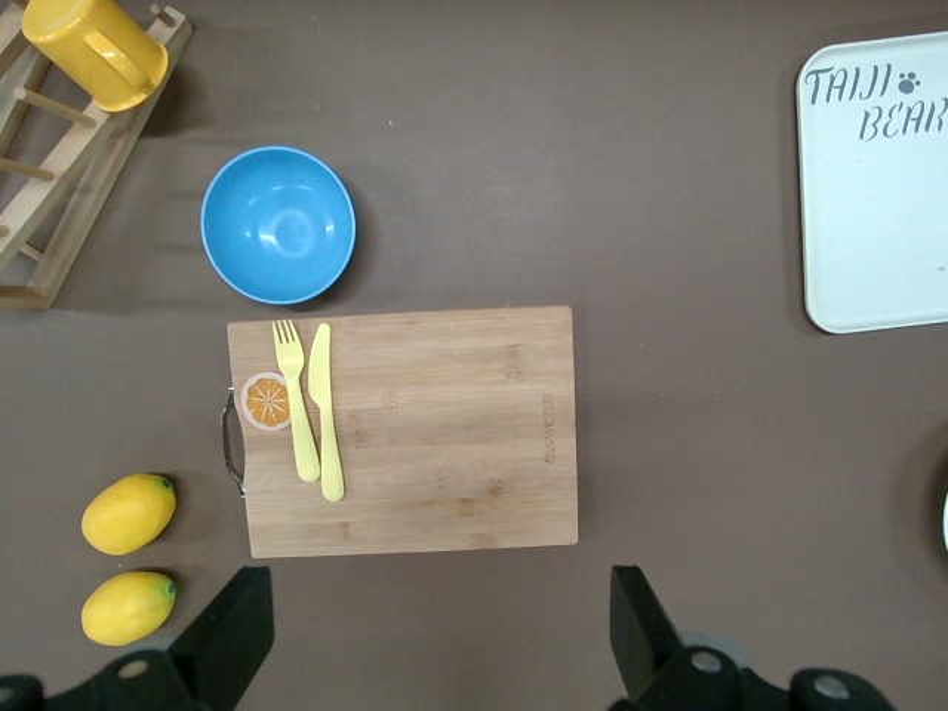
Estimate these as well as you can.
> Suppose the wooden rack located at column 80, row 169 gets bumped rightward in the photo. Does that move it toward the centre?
yes
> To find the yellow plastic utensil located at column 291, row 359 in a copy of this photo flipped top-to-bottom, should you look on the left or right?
left
